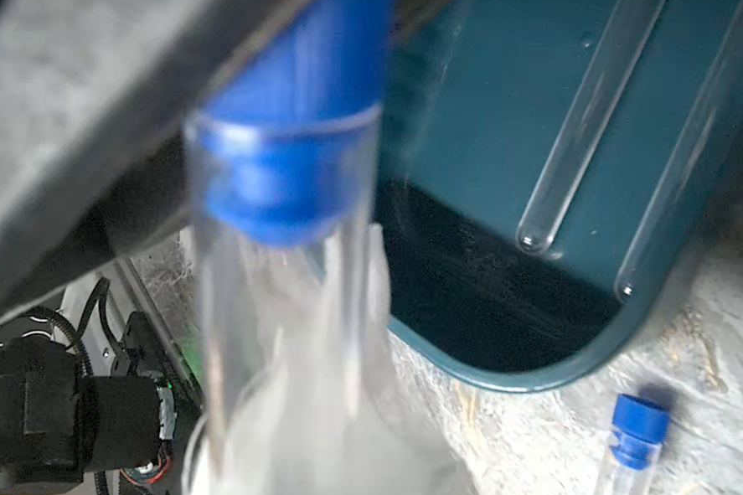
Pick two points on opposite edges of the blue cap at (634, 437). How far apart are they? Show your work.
Actual size ~ 2.2 cm
Edge pixels: (626, 467), (646, 400)
Size in the image = sqrt((646 - 626)**2 + (467 - 400)**2) = 70 px
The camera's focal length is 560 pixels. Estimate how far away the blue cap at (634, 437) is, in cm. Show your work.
Depth = focal length * actual size / size in the image = 560 * 2.2 / 70 = 17.6 cm
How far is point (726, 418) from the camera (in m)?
0.18
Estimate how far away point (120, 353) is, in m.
0.51
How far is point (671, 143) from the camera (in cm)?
19.8
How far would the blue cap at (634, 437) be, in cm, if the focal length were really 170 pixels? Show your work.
Depth = focal length * actual size / size in the image = 170 * 2.2 / 70 = 5.3 cm
